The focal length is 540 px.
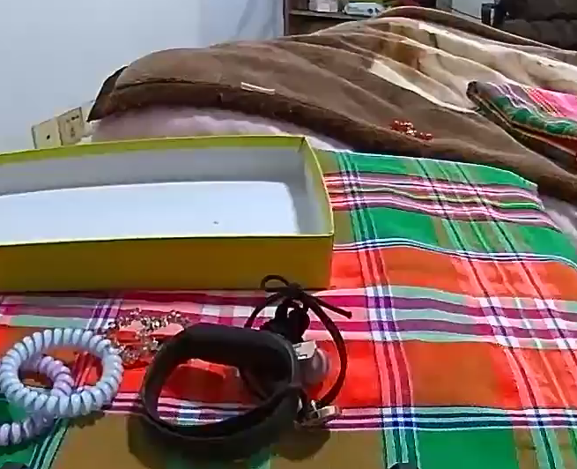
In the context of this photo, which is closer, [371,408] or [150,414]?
[150,414]

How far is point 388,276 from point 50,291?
0.187 metres

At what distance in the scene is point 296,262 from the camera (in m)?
0.279

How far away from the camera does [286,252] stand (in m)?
0.276

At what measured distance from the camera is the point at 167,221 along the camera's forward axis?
1.138 ft

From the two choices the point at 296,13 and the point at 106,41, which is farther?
the point at 296,13

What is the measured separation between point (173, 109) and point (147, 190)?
24.6 cm

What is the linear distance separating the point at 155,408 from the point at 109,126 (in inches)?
20.15

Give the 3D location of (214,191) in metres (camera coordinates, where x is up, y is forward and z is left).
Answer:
(0.031, 0.388, 0.052)

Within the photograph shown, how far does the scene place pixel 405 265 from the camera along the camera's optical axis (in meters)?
0.308

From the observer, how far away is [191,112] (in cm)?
60.1

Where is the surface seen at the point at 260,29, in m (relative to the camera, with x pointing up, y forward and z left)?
(0.888, 2.228, 0.096)

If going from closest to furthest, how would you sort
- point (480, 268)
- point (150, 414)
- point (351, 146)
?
point (150, 414) → point (480, 268) → point (351, 146)

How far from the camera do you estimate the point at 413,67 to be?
35.68 inches

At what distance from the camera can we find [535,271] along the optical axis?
1.031ft

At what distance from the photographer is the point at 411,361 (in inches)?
9.40

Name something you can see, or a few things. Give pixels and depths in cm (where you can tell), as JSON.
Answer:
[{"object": "empty yellow box", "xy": [103, 268], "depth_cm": 27.3}, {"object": "black strap band", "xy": [226, 386]}, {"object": "black cord", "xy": [295, 304]}]

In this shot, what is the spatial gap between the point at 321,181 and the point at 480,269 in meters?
0.111
